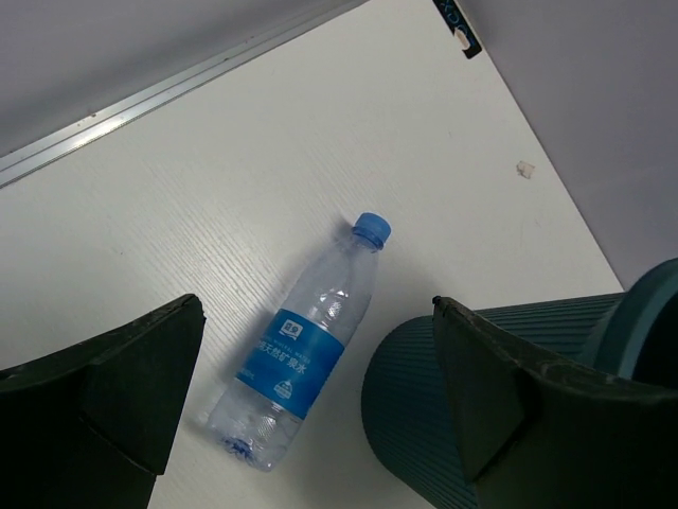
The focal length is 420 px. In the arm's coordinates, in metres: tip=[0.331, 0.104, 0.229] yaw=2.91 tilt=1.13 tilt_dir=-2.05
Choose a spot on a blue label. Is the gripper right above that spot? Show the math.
Blue label: pixel (288, 368)
Where the gripper would land: (200, 321)
Offset right in the picture ~ 0.052 m
Offset up in the picture ~ -0.034 m
Picture right, in the arm's axes = (cos(yaw), sin(yaw)) = (cos(2.91), sin(2.91)) = (-0.973, 0.230)
Picture up, in the arm's axes = (-sin(yaw), cos(yaw)) = (-0.230, -0.973)
Move = offset right * picture right + offset up * picture up = 0.052 * (-0.973, 0.230) + (-0.034) * (-0.230, -0.973) = (-0.043, 0.045) m
Target = tip + move = (0.331, 0.104) + (-0.043, 0.045) = (0.288, 0.149) m
Length of the move = sqrt((-0.043)**2 + 0.045**2) = 0.062 m
Lined up (within 0.02 m)? 0.062 >= 0.02, so no
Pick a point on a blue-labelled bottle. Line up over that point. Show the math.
Blue-labelled bottle: pixel (255, 421)
Where the gripper would land: (200, 321)
Offset right in the picture ~ 0.033 m
Offset up in the picture ~ -0.070 m
Picture right, in the arm's axes = (cos(yaw), sin(yaw)) = (cos(2.91), sin(2.91)) = (-0.973, 0.230)
Picture up, in the arm's axes = (-sin(yaw), cos(yaw)) = (-0.230, -0.973)
Move = offset right * picture right + offset up * picture up = 0.033 * (-0.973, 0.230) + (-0.070) * (-0.230, -0.973) = (-0.016, 0.076) m
Target = tip + move = (0.331, 0.104) + (-0.016, 0.076) = (0.315, 0.180) m
Length of the move = sqrt((-0.016)**2 + 0.076**2) = 0.078 m
Lined up before moving (within 0.02 m)? 0.078 >= 0.02, so no
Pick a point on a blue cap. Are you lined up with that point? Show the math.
Blue cap: pixel (371, 227)
Where the gripper would land: (200, 321)
Offset right in the picture ~ 0.128 m
Offset up in the picture ~ 0.083 m
Picture right, in the arm's axes = (cos(yaw), sin(yaw)) = (cos(2.91), sin(2.91)) = (-0.973, 0.230)
Picture up, in the arm's axes = (-sin(yaw), cos(yaw)) = (-0.230, -0.973)
Move = offset right * picture right + offset up * picture up = 0.128 * (-0.973, 0.230) + 0.083 * (-0.230, -0.973) = (-0.144, -0.051) m
Target = tip + move = (0.331, 0.104) + (-0.144, -0.051) = (0.187, 0.053) m
Length of the move = sqrt((-0.144)**2 + (-0.051)**2) = 0.153 m
Lined up (within 0.02 m)? 0.153 >= 0.02, so no
